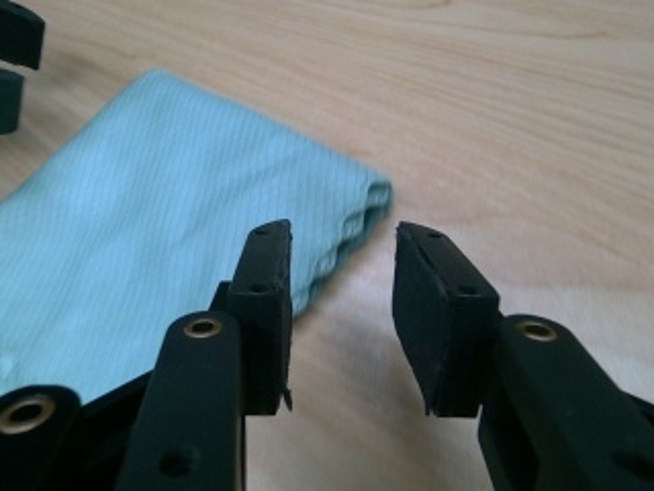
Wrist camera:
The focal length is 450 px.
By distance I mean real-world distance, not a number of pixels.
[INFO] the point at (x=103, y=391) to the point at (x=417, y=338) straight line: 3.5 in
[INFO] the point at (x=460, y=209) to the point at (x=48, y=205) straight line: 6.0 in
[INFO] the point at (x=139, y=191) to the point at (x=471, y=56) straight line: 5.6 in
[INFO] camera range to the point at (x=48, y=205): 6.6 in
